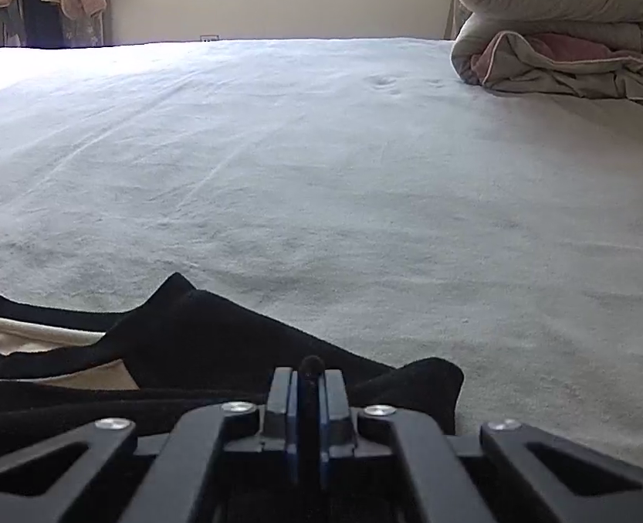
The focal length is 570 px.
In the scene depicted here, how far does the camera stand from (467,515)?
64mm

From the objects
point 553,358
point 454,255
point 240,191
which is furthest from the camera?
point 240,191

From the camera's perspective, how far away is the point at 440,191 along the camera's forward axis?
0.436 metres

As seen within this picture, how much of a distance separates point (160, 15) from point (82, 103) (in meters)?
1.800

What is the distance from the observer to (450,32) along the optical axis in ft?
6.973

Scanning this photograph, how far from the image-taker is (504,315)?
0.288m

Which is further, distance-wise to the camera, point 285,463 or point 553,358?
point 553,358

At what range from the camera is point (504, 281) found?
317 mm

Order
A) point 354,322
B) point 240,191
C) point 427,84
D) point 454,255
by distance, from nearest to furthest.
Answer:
1. point 354,322
2. point 454,255
3. point 240,191
4. point 427,84

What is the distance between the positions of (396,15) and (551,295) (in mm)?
2166

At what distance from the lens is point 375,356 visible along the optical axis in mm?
263

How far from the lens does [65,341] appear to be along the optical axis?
27.2 centimetres

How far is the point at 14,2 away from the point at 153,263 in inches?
96.78

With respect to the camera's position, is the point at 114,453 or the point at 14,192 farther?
the point at 14,192

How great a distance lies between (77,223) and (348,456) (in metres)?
0.370

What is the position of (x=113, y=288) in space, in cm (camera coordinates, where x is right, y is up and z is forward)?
(-12.3, -1.6, 32.3)

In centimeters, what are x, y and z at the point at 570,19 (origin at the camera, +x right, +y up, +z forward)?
(36.3, 34.6, 72.2)

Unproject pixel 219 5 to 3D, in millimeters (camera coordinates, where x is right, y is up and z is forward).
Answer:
(-438, 1106, 2283)

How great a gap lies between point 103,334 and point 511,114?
21.50 inches

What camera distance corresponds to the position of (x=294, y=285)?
12.73 inches

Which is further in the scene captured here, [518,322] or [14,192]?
[14,192]

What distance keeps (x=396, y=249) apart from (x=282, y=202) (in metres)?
0.110

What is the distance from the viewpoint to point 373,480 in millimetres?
90
